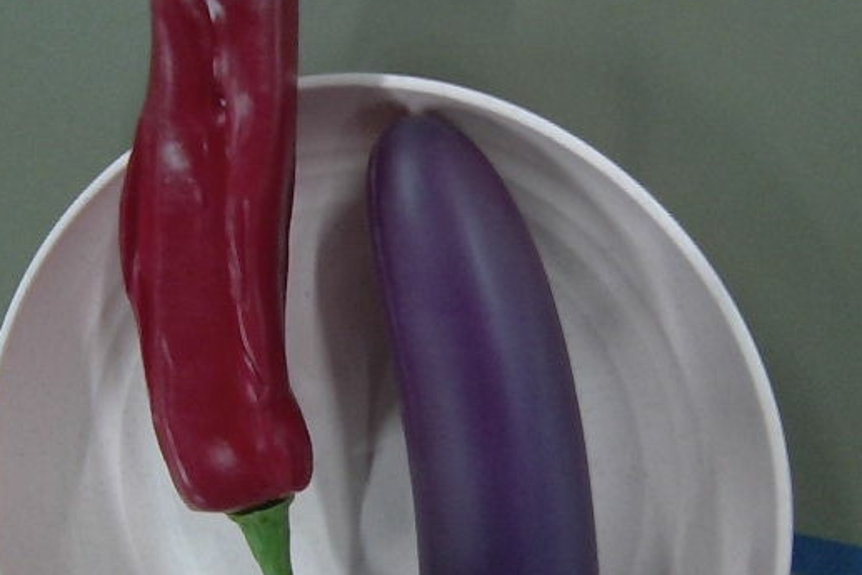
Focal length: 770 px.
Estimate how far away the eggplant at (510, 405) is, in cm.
16.5
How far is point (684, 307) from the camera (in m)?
0.17
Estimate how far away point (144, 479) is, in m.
0.22
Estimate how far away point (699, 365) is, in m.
0.17
